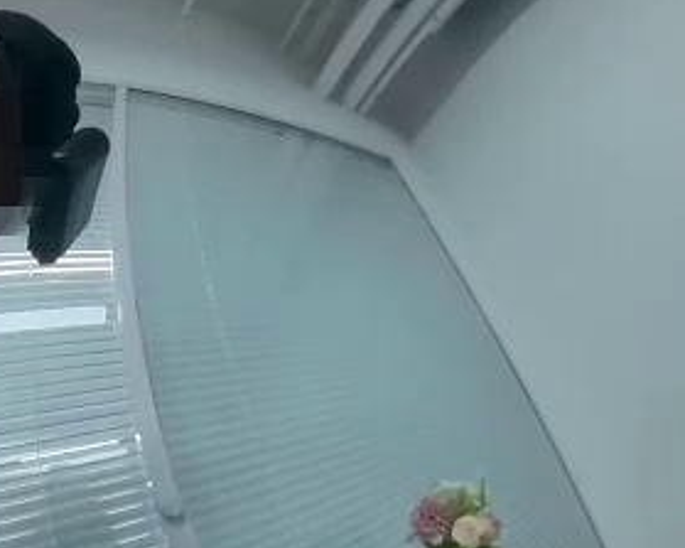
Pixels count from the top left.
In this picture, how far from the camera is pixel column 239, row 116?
~129.0 centimeters.
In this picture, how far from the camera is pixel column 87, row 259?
~67.3 centimeters.
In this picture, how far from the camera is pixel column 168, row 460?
~48.6 centimeters.
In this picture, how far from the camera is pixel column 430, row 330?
~105.2 centimeters.
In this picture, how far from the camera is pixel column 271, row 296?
~84.0 centimeters.
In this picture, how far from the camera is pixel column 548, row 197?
~132.2 centimeters.
